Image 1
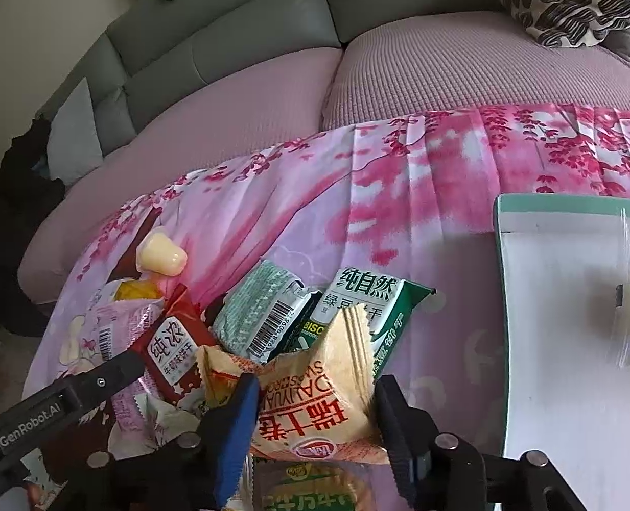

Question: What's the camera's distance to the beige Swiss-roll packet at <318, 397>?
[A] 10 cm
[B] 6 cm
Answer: A

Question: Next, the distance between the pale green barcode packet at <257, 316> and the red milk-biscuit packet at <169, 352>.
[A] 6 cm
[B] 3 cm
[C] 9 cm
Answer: A

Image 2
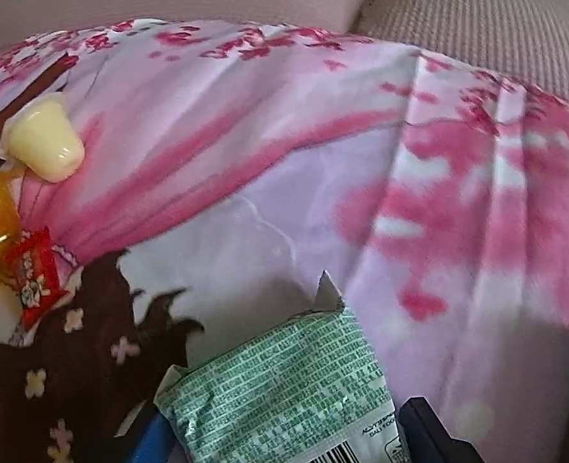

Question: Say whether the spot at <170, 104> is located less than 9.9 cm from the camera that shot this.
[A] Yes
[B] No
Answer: B

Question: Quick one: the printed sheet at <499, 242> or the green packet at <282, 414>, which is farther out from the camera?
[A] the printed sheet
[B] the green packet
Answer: A

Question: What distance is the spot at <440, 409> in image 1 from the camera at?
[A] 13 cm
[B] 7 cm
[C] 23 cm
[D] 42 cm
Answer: A

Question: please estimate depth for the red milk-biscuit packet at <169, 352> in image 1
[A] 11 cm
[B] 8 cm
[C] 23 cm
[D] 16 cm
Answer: D

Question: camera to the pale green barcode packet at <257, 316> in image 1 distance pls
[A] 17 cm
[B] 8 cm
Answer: A

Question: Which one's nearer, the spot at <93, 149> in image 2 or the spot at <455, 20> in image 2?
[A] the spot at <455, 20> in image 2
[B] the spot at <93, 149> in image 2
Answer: B

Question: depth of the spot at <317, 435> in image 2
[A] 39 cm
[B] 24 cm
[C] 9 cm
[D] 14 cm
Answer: C

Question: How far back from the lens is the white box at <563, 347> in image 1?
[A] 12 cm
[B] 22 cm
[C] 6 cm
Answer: A

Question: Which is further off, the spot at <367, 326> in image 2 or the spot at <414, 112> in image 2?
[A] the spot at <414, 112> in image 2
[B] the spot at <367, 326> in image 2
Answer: A

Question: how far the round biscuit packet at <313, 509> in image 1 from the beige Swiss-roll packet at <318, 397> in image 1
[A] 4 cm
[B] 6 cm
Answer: B

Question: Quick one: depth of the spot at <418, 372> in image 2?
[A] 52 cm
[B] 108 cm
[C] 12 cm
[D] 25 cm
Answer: C

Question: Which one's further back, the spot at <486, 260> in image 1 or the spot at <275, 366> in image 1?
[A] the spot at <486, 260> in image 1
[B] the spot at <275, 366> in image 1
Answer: A

